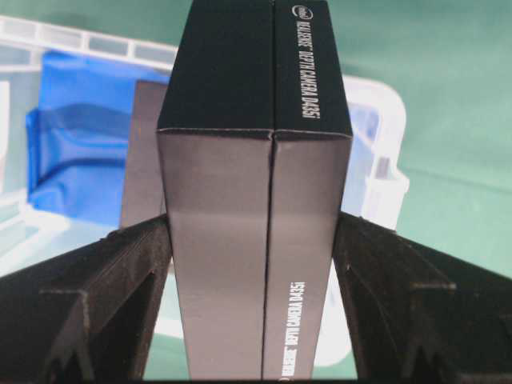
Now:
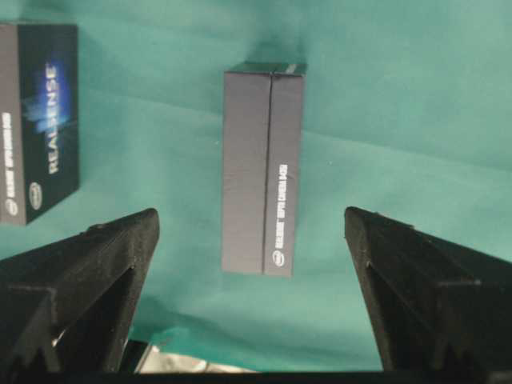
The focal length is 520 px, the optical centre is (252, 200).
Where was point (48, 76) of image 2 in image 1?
hidden
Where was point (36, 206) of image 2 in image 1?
out of view
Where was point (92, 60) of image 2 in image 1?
hidden
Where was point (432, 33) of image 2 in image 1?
hidden
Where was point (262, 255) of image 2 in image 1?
out of view
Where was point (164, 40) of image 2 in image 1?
hidden
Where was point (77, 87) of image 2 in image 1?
hidden
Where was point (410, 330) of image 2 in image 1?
on the gripper
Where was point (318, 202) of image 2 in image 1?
out of view
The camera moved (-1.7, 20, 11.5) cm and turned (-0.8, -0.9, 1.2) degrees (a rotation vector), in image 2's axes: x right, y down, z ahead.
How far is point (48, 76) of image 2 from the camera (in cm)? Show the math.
In image 1: hidden, so can't triangulate
Estimated depth ≈ 39.0 cm
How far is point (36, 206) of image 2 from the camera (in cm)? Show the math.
In image 1: out of view, so can't triangulate
Estimated depth ≈ 40.6 cm
